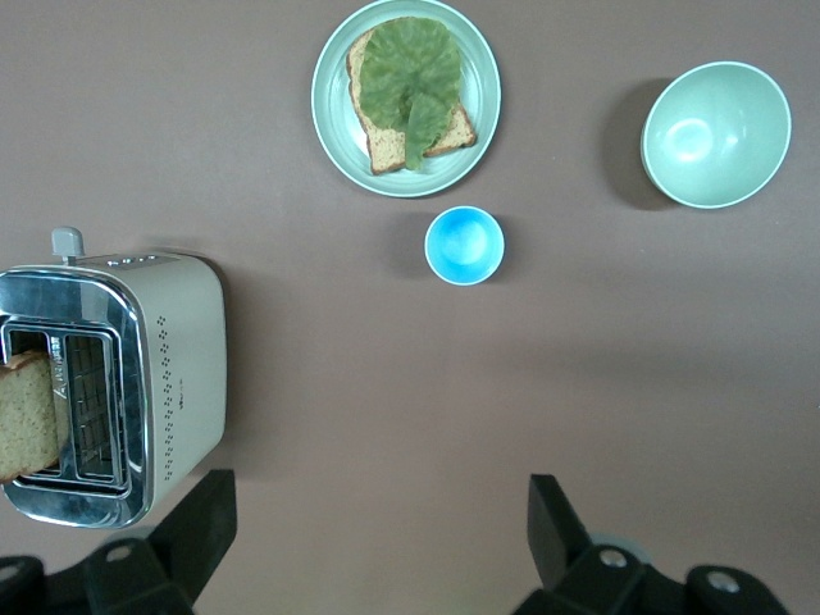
- Is the bread slice near 26,415 at a distance of less than 600 millimeters from the tips of the gripper fingers? Yes or no?
= Yes.
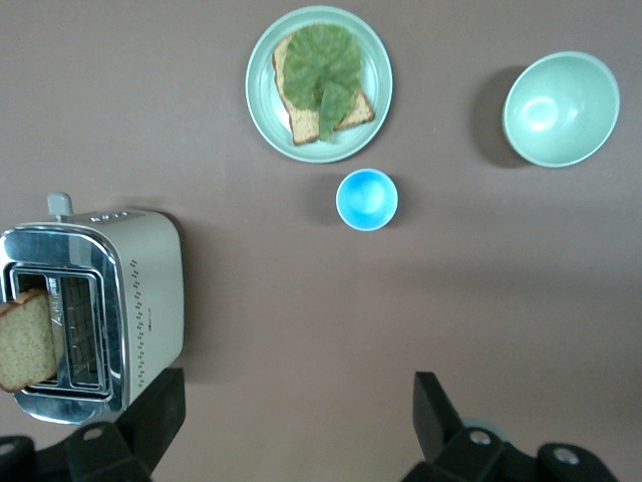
- Is the bread slice near 26,339 at a distance of less than 990 millimeters from the tips of the gripper fingers? Yes or no?
= Yes.
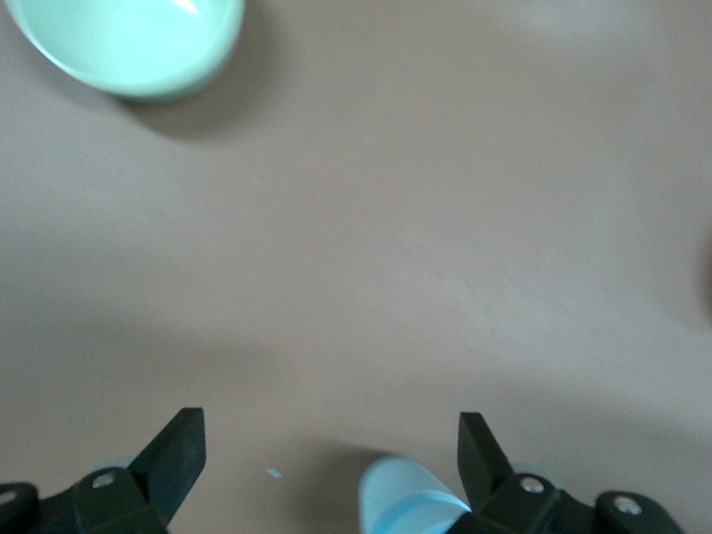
- Is the cup near 407,506 at a distance of less than 200 millimeters from the tips of the gripper fingers? Yes or no?
= Yes.
